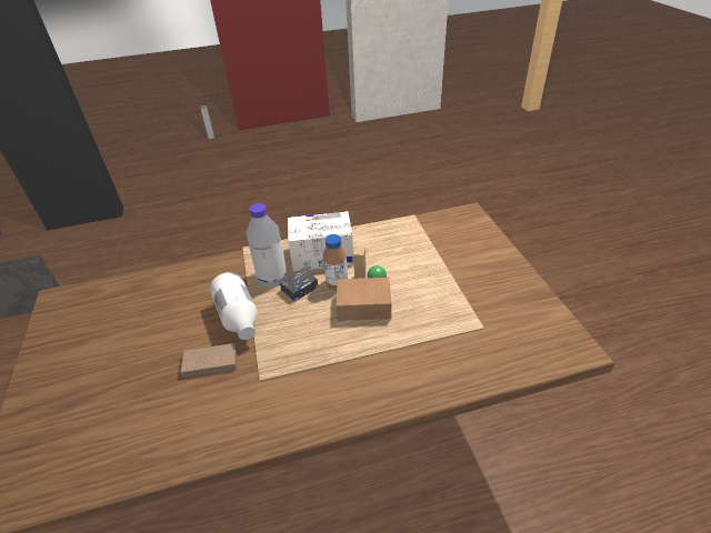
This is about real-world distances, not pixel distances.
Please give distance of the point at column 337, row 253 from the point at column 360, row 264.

Approx. 6 centimeters.

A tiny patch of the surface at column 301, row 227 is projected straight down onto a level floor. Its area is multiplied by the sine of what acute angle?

Approx. 90°.

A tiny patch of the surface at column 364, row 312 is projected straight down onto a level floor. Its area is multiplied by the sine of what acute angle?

Approx. 0°.

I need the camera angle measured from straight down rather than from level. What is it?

Approx. 49°.

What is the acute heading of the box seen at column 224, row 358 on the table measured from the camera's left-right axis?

Approx. 9°.

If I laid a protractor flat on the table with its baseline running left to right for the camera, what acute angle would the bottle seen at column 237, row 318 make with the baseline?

Approx. 64°.

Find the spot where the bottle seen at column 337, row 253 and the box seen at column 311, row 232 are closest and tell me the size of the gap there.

Approx. 3 centimeters.

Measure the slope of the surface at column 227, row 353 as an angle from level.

Approx. 0°.

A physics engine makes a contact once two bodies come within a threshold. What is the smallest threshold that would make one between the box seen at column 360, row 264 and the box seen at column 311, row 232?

Approx. 3 centimeters.

